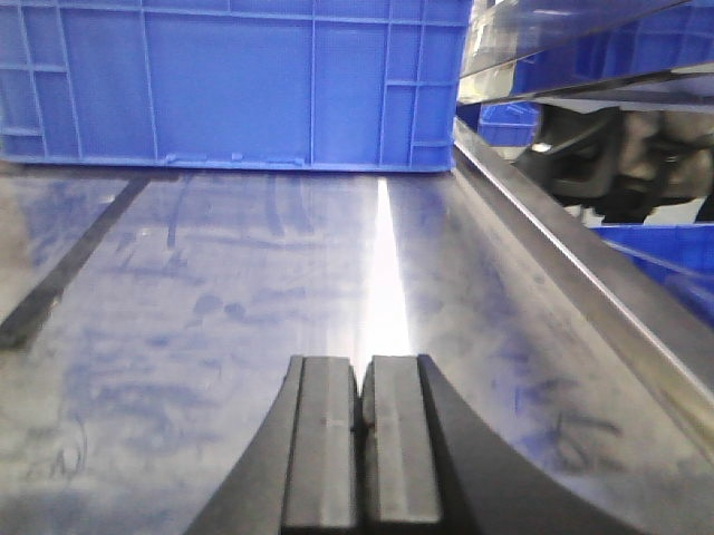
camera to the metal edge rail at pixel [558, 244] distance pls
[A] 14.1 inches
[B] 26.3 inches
A
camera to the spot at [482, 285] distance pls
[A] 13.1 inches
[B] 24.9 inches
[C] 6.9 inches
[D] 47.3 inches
A
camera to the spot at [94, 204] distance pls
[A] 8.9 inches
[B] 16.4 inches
B
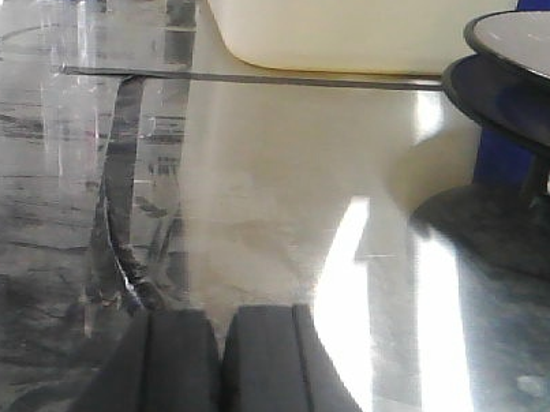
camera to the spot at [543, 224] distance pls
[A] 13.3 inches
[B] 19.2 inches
A
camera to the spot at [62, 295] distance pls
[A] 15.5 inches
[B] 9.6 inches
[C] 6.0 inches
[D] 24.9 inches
B
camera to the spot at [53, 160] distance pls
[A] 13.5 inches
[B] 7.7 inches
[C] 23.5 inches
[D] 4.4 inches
A
